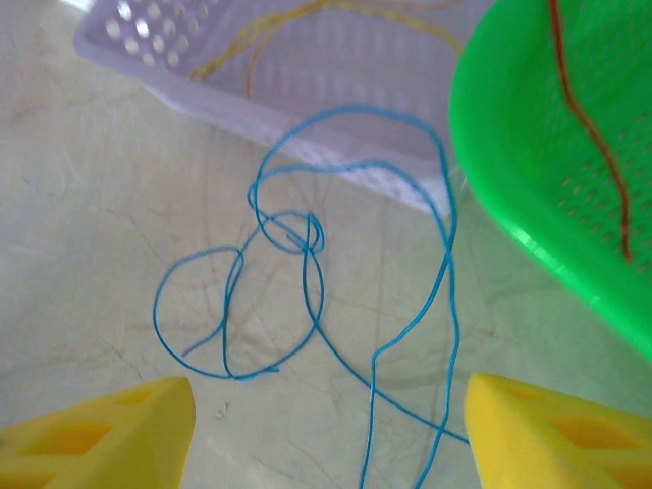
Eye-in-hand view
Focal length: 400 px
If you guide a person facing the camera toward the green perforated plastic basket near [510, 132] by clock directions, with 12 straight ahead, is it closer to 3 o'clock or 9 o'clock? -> 9 o'clock
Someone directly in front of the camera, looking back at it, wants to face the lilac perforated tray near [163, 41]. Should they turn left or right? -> right
